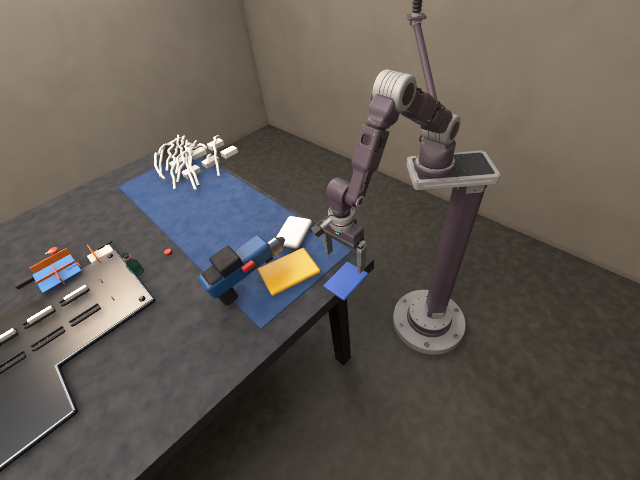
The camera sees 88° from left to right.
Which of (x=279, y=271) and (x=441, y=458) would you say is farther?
(x=441, y=458)

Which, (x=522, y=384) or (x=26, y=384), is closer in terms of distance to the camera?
(x=26, y=384)

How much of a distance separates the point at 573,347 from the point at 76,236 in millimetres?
2307

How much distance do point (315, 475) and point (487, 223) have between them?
5.901ft

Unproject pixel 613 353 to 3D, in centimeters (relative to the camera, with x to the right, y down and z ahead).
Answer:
(138.5, 53.5, 155.6)

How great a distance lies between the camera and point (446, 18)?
5.718 feet

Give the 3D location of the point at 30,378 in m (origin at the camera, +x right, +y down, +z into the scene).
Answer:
(-0.809, 0.387, 0.921)

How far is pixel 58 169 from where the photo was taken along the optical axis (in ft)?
7.937

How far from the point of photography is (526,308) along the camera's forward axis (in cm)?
176.0

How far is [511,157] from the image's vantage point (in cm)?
190.9

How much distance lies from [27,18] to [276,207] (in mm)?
2055

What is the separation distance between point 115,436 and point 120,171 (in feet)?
4.357

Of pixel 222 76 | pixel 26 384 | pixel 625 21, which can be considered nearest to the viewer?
pixel 26 384

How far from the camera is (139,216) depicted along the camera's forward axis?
141.9 centimetres

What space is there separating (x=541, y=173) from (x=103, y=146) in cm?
302.1

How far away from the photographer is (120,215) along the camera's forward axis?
4.715 feet

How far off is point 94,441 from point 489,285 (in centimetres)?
187.6

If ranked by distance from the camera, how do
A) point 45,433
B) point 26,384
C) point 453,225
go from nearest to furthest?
1. point 45,433
2. point 26,384
3. point 453,225

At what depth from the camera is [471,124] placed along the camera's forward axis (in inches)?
77.50

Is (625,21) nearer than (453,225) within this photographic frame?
No

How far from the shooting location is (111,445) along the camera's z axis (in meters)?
0.798

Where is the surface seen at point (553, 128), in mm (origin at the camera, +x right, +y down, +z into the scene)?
(1186, -566, 1675)

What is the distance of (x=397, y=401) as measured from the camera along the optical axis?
150.1 centimetres
